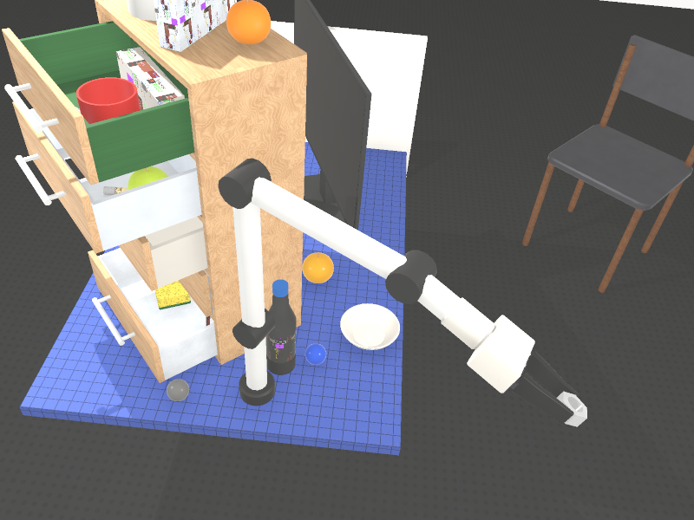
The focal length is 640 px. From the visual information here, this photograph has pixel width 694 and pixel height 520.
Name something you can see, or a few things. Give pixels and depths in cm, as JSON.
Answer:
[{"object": "nut", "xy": [574, 407], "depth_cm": 86.4}, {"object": "ball", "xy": [178, 390], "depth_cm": 122.4}, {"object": "bowl", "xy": [369, 326], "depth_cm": 142.1}]

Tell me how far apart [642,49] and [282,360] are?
201.9 cm

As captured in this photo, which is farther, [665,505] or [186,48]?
[665,505]

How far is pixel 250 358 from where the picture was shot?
1.18 metres

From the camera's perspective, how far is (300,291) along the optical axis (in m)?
1.34

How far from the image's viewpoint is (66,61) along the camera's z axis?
43.35 inches

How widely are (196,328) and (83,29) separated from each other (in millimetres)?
621

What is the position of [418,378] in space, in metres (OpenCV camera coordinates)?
(0.252, 0.417, 2.254)

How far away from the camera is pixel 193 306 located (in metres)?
1.42

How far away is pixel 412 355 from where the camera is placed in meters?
2.33

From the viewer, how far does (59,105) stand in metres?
0.88

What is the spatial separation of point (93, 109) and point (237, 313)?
503 millimetres

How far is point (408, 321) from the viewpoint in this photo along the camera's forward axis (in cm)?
245.1

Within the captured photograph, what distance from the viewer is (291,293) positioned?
1327 mm

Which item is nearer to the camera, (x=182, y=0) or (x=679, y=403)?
(x=182, y=0)

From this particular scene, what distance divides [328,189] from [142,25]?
2.461ft

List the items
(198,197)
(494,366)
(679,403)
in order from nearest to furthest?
(494,366) → (198,197) → (679,403)

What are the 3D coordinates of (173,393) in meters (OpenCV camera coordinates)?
(-0.332, 0.255, 1.223)
